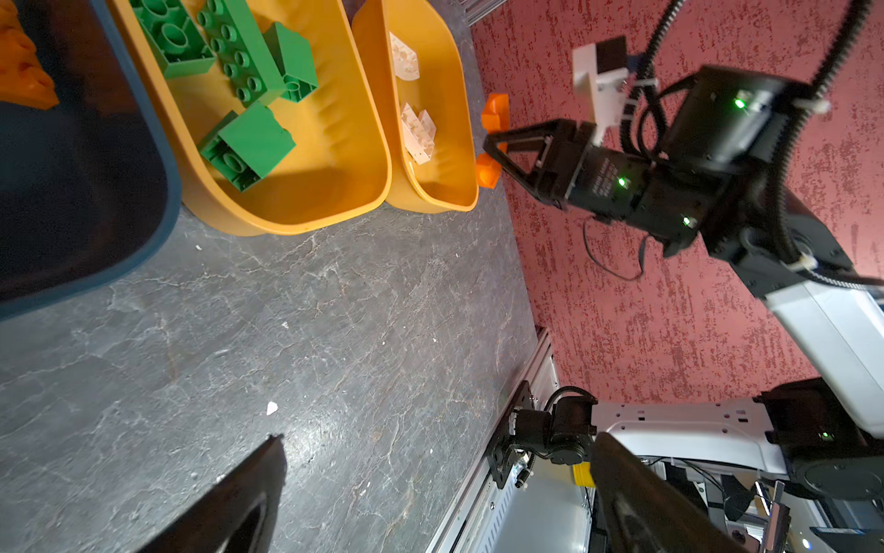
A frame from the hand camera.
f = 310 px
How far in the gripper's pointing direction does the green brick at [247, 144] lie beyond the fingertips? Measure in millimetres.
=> The gripper's remaining advance to be level with the green brick at [247, 144] is 142 mm.
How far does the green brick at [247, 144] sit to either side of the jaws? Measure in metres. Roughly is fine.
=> The left-right offset of the green brick at [247, 144] with respect to the end effector is 0.12 m left.
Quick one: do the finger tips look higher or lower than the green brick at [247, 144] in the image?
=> The finger tips are lower in the image.
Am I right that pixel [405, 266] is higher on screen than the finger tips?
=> Yes.
